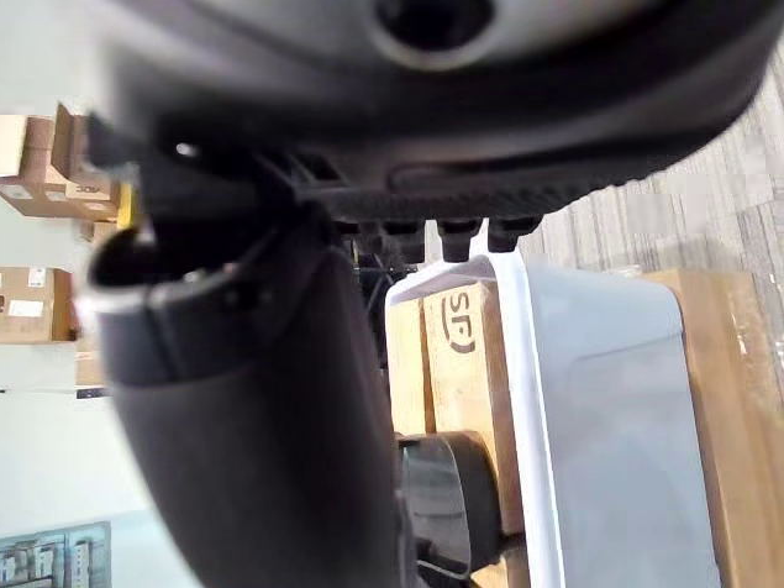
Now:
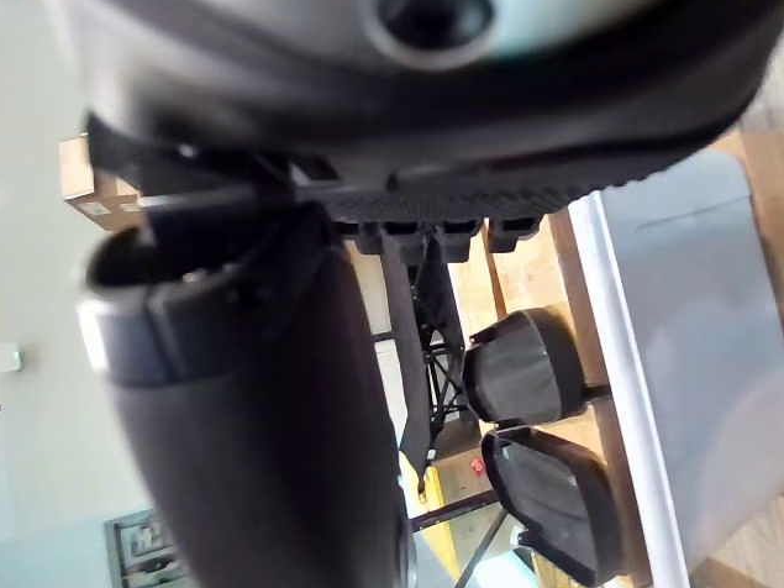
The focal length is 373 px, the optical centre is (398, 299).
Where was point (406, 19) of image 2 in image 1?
on the gripper
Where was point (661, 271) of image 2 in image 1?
[589, 414]
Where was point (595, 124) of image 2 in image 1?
on the gripper
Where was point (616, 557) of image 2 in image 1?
out of view
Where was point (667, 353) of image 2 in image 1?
[587, 505]
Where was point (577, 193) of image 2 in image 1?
on the gripper
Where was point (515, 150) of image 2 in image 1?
on the gripper
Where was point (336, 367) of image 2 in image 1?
on the gripper
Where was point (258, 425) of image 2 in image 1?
on the gripper
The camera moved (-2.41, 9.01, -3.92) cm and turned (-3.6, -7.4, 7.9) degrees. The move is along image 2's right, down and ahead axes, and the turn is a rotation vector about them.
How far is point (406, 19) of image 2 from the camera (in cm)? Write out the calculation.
Same point in image 1: it moves with the camera, so can't triangulate
Estimated depth ~ 4.1 cm
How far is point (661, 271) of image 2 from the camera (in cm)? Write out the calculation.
Same point in image 1: (589, 414)
Lens distortion: small
With the camera's turn undone = (589, 414) rotated by (3.6, 7.4, -7.9) degrees = (665, 365)
Parallax in y = 365 - 271 = 94 px
Pixels from centre = 365 - 299 = 66 px
Depth = (focal length * move down - pixels from centre * move ahead) / parallax = (373 * 9.01 - 66 * (-3.92)) / 94 = (3360.73 - (-258.72)) / 94 = 3619.45 / 94 = 38.5 cm
